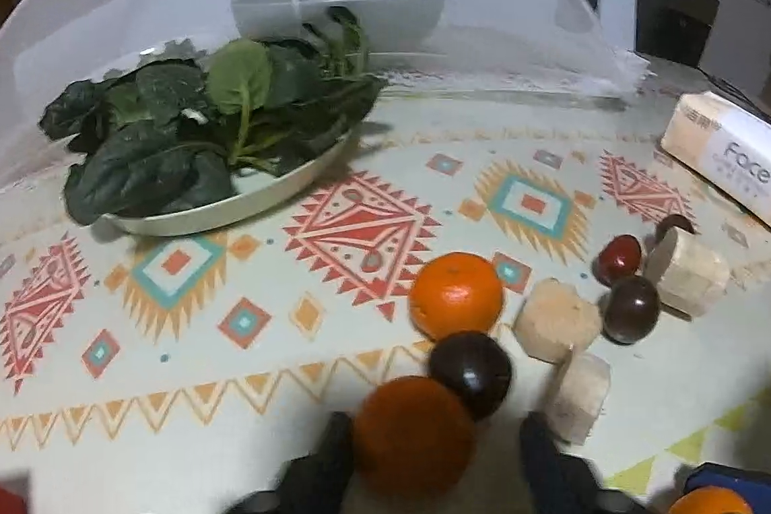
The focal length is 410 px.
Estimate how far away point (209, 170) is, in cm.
16.4
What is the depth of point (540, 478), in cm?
10.1
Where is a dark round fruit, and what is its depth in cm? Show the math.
Position in the image: (469, 363)
Edge pixels: (442, 339), (504, 399)
Span in pixels = sqrt((504 - 442)^2 + (399 - 339)^2) = 86 px
Actual span ≈ 2.6 cm
Distance = focal length * actual span / span in pixels = 410 * 2.6 / 86 = 12.4 cm
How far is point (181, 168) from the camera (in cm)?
15.1
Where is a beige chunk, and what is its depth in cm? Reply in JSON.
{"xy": [555, 323], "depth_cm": 13.9}
